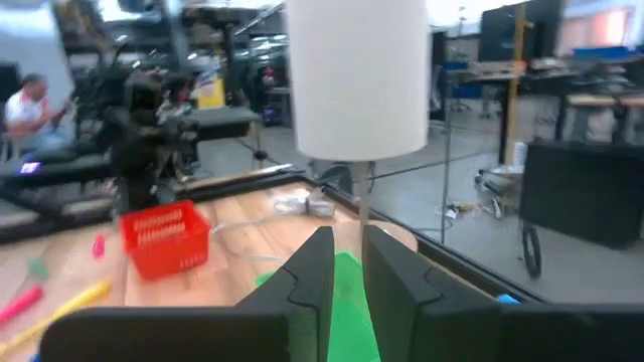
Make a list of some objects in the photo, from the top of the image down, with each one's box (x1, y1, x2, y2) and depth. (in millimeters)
- white table lamp: [286, 0, 431, 226]; 316 mm
- black monitor: [479, 0, 562, 61]; 2463 mm
- yellow poster: [195, 68, 225, 109]; 1418 mm
- red plastic basket: [121, 201, 210, 280]; 438 mm
- pink marker: [93, 234, 106, 258]; 570 mm
- green plastic object: [256, 251, 380, 362]; 325 mm
- green plastic object: [27, 258, 49, 281]; 510 mm
- yellow marker: [0, 281, 112, 357]; 426 mm

